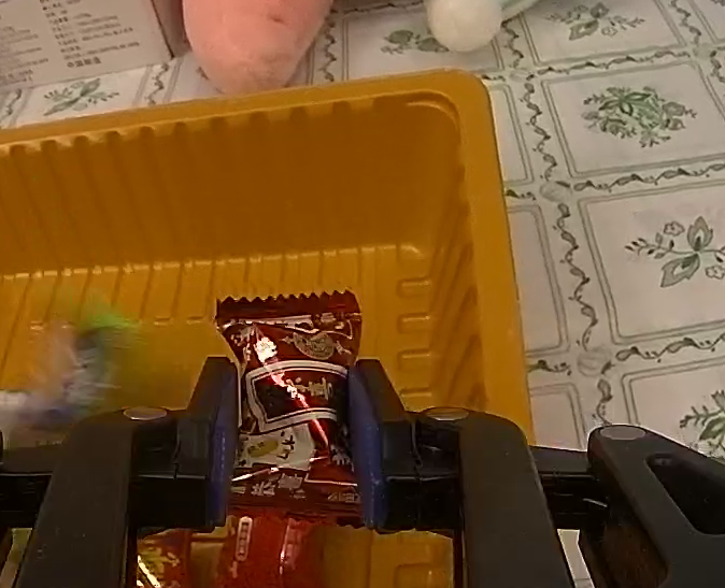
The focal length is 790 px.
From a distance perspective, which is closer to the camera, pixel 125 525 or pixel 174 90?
pixel 125 525

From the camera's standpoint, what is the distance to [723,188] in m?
0.314

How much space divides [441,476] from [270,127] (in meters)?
0.212

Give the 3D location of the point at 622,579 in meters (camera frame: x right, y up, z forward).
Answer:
(0.028, -0.031, 0.079)

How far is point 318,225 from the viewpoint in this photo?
0.314 meters

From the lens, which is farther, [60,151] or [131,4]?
[131,4]

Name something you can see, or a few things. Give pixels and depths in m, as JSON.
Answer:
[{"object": "red foil snack", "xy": [294, 367], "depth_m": 0.142}]

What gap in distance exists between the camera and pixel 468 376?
22.7 centimetres

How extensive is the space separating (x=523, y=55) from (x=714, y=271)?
0.165m

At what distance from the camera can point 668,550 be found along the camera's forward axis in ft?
0.223

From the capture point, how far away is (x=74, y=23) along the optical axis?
0.424 meters

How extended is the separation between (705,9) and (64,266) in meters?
0.357

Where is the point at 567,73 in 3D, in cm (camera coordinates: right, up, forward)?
(10.3, 10.6, 37.9)

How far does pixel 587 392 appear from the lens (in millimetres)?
270

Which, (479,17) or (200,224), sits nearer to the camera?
(200,224)

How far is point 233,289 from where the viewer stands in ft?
1.044

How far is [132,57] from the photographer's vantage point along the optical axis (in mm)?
443

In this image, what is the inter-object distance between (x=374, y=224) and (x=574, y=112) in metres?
0.120
